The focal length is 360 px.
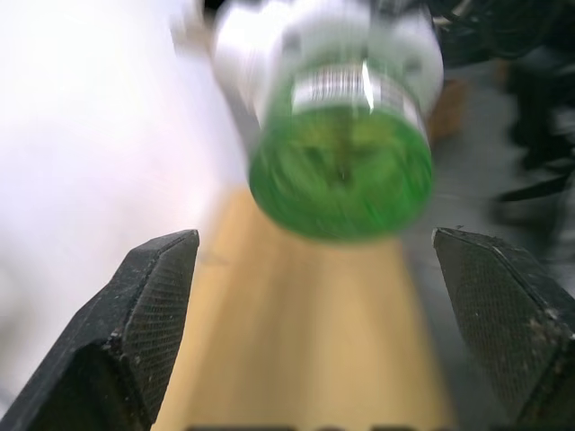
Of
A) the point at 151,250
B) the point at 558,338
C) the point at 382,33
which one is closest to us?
the point at 558,338

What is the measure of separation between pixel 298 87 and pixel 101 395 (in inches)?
3.11

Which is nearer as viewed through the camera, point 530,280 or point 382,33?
point 530,280

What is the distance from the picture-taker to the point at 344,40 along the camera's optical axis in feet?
0.32

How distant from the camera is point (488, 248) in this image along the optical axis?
7.7 cm

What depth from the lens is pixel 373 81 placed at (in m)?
0.09

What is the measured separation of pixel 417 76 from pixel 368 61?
20 mm

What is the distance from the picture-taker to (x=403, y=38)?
100 millimetres

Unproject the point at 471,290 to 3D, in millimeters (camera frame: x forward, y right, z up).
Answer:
(82, 44, -18)

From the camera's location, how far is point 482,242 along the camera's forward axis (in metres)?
0.08

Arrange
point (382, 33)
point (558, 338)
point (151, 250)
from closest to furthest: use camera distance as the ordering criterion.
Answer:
point (558, 338)
point (151, 250)
point (382, 33)

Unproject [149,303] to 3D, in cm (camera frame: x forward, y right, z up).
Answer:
(6.8, -2.5, -1.7)

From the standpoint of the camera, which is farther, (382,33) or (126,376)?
(382,33)

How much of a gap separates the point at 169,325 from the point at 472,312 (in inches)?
2.70

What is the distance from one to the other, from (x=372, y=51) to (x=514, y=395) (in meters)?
0.09

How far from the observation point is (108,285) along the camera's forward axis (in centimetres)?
6.8

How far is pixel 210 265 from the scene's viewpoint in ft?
1.73

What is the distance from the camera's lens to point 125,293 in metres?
0.07

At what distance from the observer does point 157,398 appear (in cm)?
7.0

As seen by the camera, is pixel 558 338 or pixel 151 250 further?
pixel 151 250

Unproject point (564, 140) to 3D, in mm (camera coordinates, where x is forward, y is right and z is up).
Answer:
(758, 614, 156)

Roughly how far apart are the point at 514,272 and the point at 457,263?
0.066 feet
